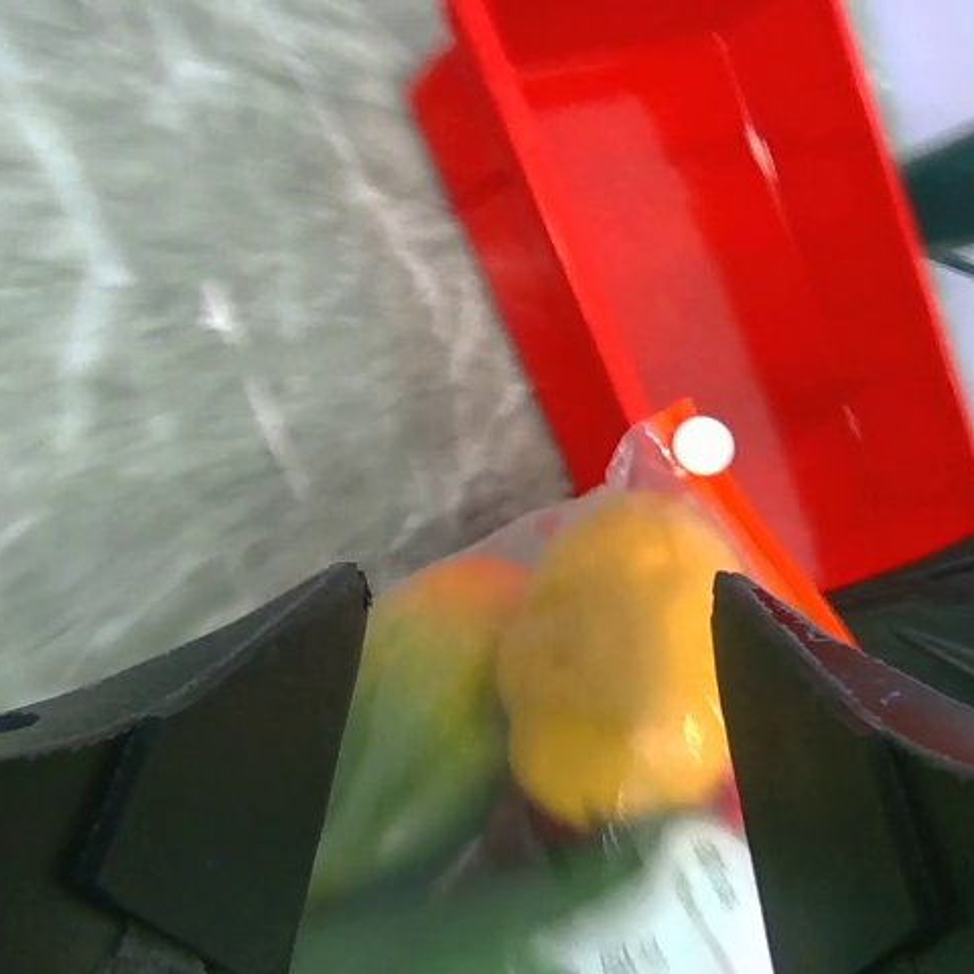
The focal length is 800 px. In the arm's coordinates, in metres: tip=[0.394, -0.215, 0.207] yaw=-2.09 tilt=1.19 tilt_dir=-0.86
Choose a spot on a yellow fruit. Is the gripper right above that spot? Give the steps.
Yellow fruit: pixel (605, 678)
Where the gripper would land: (231, 610)
Offset right in the image ≈ 0.032 m
Offset up in the image ≈ -0.018 m
Image right, in the arm's axes = (cos(yaw), sin(yaw)) = (cos(-2.09), sin(-2.09)) = (-0.496, -0.868)
Image up, in the arm's axes = (-sin(yaw), cos(yaw)) = (0.868, -0.496)
Move = offset right × image right + offset up × image up = 0.032 × (-0.496, -0.868) + (-0.018) × (0.868, -0.496) = (-0.031, -0.019) m
Goal = tip + move = (0.394, -0.215) + (-0.031, -0.019) = (0.363, -0.234) m
Distance to move = √((-0.031)² + (-0.019)²) = 0.036 m
Lined up (within 0.02 m)? 0.036 ≥ 0.02, so no
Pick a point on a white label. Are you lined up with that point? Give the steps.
White label: pixel (690, 914)
Where the gripper would land: (231, 610)
Offset right in the image ≈ 0.049 m
Offset up in the image ≈ -0.068 m
Image right, in the arm's axes = (cos(yaw), sin(yaw)) = (cos(-2.09), sin(-2.09)) = (-0.496, -0.868)
Image up, in the arm's axes = (-sin(yaw), cos(yaw)) = (0.868, -0.496)
Move = offset right × image right + offset up × image up = 0.049 × (-0.496, -0.868) + (-0.068) × (0.868, -0.496) = (-0.083, -0.009) m
Goal = tip + move = (0.394, -0.215) + (-0.083, -0.009) = (0.311, -0.224) m
Distance to move = √((-0.083)² + (-0.009)²) = 0.083 m
Lined up (within 0.02 m)? 0.083 ≥ 0.02, so no
